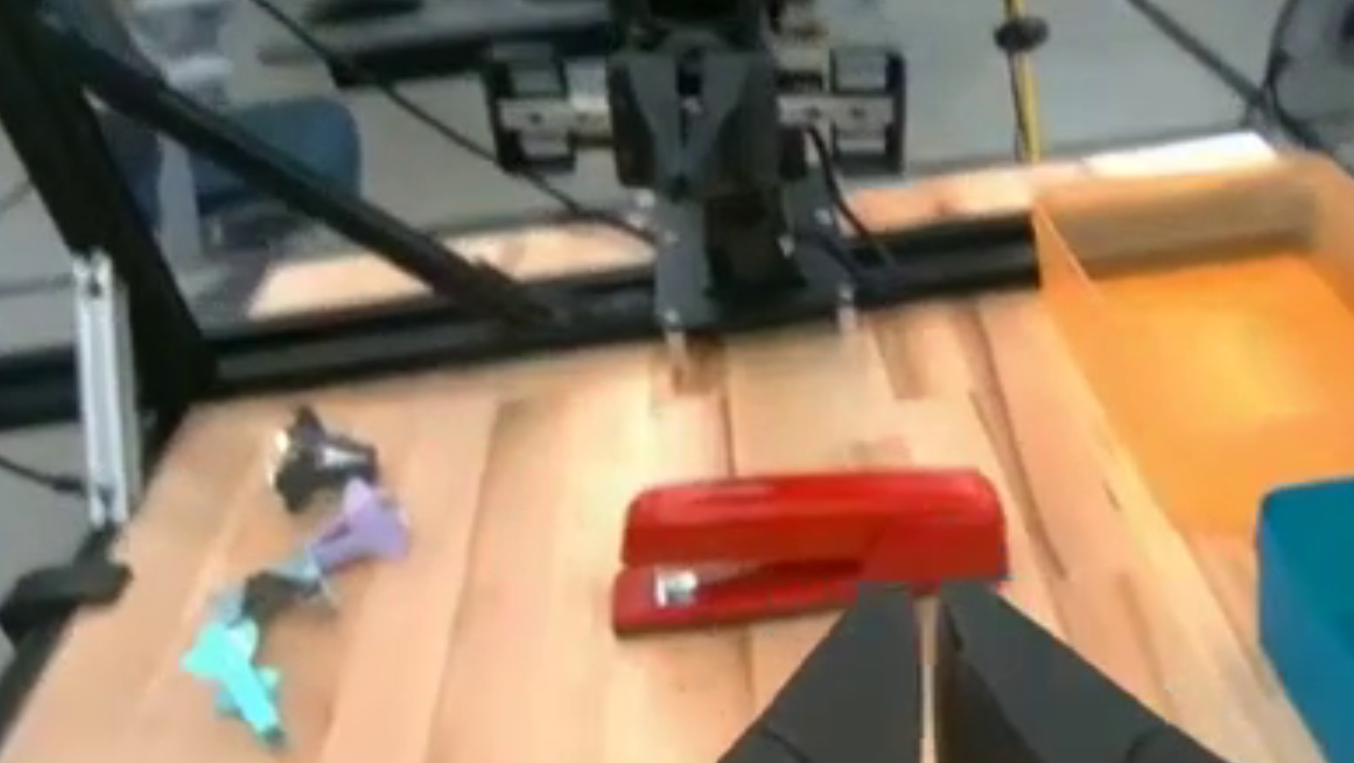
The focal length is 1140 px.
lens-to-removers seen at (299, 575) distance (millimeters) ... 548
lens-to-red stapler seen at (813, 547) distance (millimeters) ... 500
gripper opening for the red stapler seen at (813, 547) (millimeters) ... 62
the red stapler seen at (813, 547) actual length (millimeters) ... 169
